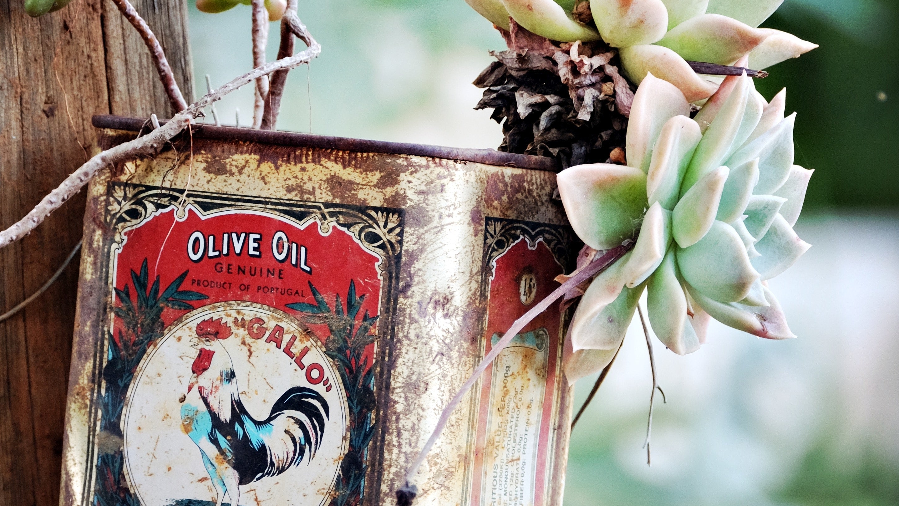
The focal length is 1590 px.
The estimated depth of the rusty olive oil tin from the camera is 44.5 centimeters.
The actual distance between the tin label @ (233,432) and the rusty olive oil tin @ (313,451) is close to 2.3 centimeters.
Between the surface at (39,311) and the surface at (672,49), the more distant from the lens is the surface at (39,311).
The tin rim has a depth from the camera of 44.4 centimeters.
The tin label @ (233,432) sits 44.8 centimeters from the camera.
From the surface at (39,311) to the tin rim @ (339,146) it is 12.6 centimeters.
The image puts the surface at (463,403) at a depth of 44.5 centimeters.
